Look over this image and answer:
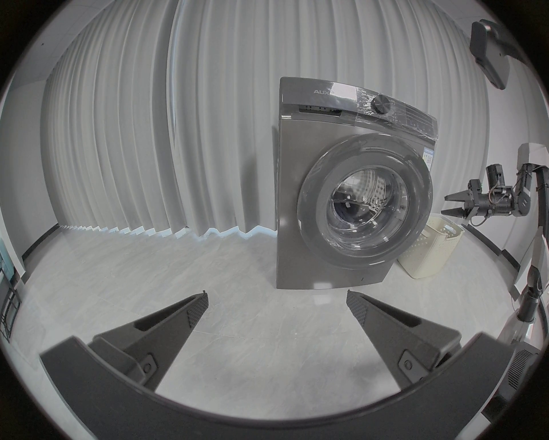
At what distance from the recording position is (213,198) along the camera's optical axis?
99.2 centimetres

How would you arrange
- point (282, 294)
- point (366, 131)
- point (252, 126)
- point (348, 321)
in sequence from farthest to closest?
point (252, 126), point (282, 294), point (348, 321), point (366, 131)

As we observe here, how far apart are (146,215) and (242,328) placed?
1.226 metres

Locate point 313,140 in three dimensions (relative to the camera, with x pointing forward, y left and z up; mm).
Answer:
(377, -108, 221)

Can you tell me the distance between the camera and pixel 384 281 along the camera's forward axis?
702 millimetres

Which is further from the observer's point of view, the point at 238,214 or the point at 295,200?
the point at 238,214

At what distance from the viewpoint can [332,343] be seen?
0.452m

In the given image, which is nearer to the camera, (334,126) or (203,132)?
(334,126)

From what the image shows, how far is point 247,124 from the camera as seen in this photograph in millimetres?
801

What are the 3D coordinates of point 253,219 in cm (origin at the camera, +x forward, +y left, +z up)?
(110.8, 15.7, 0.1)

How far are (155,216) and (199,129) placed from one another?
0.772m

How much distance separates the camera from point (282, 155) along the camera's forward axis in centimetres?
40.3

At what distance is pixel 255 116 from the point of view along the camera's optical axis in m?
0.794

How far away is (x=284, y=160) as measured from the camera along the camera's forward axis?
0.410m

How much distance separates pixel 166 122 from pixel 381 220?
1.367 meters

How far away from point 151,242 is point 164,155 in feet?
2.308

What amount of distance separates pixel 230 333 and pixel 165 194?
1012 mm

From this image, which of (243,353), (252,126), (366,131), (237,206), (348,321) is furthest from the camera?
(237,206)

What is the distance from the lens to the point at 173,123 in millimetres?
735

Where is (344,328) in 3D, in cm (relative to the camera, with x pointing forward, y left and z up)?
(50.2, -29.7, -46.5)

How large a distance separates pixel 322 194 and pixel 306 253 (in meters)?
0.254

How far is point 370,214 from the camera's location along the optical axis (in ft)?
1.794

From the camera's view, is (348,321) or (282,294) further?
(282,294)
